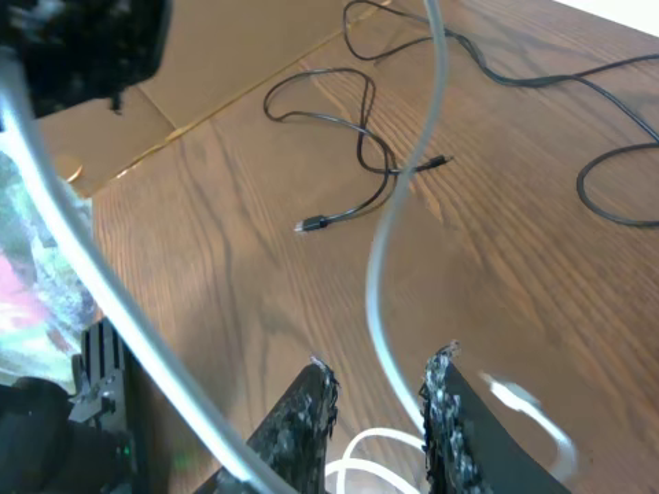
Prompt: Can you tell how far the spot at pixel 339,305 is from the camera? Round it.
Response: 47 cm

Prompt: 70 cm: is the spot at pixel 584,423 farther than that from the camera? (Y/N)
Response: N

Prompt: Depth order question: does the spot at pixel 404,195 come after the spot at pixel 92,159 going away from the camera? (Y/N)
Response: N

